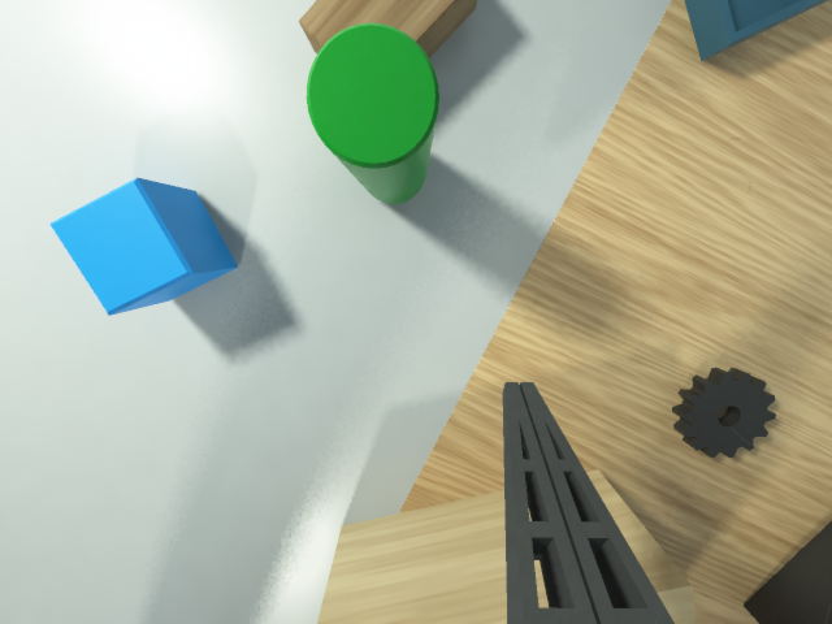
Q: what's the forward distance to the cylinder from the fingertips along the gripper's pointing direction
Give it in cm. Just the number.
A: 2.4
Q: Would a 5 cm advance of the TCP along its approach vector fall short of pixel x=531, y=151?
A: Yes.
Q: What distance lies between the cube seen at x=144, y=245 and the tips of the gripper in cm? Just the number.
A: 13.9
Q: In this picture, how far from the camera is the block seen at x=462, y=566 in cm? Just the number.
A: 15.7
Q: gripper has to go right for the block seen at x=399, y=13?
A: No.
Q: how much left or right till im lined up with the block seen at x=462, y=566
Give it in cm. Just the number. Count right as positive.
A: -0.9
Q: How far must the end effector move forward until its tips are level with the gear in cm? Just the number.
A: 4.1
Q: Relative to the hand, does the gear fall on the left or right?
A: right
